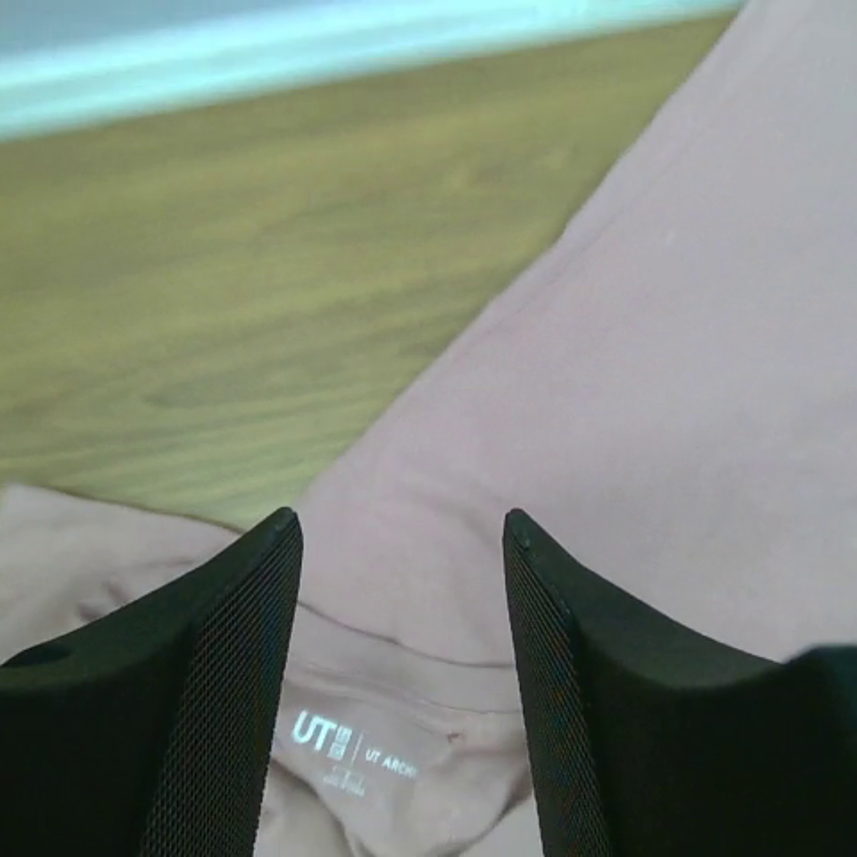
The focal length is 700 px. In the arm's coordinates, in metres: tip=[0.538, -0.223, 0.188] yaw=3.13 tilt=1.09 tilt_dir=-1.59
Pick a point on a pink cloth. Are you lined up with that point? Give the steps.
Pink cloth: pixel (731, 391)
Where the gripper would land if lowered vertically: (408, 558)
Error right in the image ≈ 0.141 m
Error up in the image ≈ 0.071 m
Image right, in the arm's axes = (cos(yaw), sin(yaw)) = (cos(3.13), sin(3.13)) = (-1.000, 0.012)
Image up, in the arm's axes = (-sin(yaw), cos(yaw)) = (-0.012, -1.000)
Move = error right * image right + error up * image up = 0.141 * (-1.000, 0.012) + 0.071 * (-0.012, -1.000) = (-0.142, -0.069) m
Target = tip + move = (0.538, -0.223) + (-0.142, -0.069) = (0.396, -0.292) m
Length of the move = sqrt((-0.142)^2 + (-0.069)^2) = 0.158 m
Lined up (within 0.02 m)? 0.158 >= 0.02, so no
